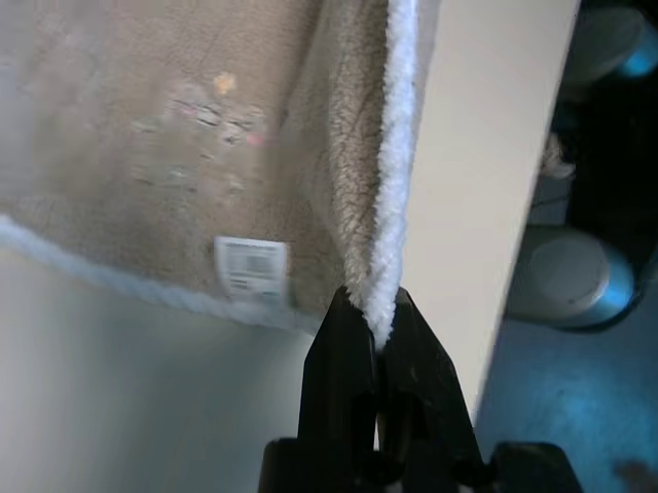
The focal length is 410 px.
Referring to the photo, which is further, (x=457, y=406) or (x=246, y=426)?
(x=246, y=426)

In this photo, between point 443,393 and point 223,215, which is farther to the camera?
point 223,215

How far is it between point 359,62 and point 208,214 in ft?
0.228

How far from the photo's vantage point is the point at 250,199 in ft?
0.459

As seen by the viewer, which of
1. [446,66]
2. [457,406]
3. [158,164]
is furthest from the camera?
[446,66]

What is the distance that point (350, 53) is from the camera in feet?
0.380

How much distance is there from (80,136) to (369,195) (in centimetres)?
11.1

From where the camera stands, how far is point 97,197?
13.4 cm

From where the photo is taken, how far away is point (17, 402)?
138mm

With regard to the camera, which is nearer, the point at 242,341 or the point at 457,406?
the point at 457,406

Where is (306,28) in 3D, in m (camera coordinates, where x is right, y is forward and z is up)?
(-0.009, 0.151, 0.084)

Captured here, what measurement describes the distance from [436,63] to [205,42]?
0.103 m

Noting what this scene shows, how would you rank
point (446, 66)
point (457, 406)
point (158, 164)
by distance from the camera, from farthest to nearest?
point (446, 66)
point (158, 164)
point (457, 406)

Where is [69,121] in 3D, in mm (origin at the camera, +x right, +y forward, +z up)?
(-93, 142, 47)

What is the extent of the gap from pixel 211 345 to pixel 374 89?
109mm

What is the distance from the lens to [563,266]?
33.1 cm

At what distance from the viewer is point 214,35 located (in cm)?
15.4

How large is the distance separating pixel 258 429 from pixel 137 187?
0.331ft

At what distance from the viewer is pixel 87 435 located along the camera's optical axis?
0.142 m

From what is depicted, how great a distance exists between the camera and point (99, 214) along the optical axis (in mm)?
134

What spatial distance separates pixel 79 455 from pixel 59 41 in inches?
5.81

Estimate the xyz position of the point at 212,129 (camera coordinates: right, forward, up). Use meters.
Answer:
(-0.041, 0.140, 0.042)

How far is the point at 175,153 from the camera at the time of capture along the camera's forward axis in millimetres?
138
